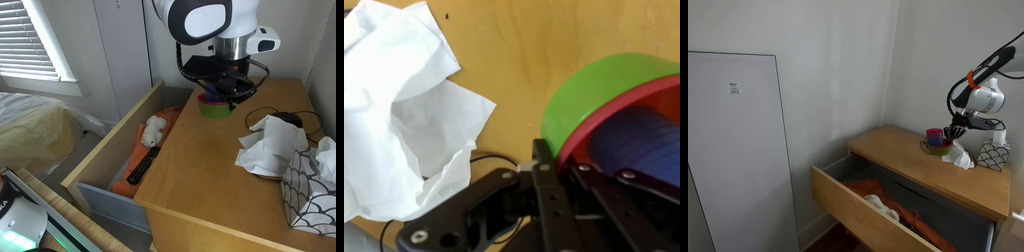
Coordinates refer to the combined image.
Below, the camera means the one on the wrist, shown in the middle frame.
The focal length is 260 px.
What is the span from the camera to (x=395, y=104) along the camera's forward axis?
230 millimetres

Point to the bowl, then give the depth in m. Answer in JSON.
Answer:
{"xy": [590, 91], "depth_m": 0.136}

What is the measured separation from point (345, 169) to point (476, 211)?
18.4 centimetres

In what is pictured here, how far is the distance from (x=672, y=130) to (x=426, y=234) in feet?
0.45

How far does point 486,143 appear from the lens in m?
0.30

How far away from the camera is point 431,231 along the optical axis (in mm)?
84

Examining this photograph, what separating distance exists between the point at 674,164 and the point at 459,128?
193mm

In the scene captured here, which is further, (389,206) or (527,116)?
(527,116)

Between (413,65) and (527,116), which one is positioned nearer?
(413,65)

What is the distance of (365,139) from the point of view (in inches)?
8.22

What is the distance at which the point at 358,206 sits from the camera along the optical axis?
235 millimetres

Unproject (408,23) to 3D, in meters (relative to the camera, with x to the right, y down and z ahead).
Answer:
(-0.087, -0.087, 0.219)

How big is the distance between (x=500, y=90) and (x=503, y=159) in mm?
90

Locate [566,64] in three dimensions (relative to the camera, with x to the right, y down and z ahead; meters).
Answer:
(0.054, -0.061, 0.265)

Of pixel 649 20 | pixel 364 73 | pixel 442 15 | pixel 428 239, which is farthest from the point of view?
pixel 649 20

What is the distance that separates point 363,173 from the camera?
21.9cm

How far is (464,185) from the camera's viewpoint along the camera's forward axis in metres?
0.29

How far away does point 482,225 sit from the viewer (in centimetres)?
10.5
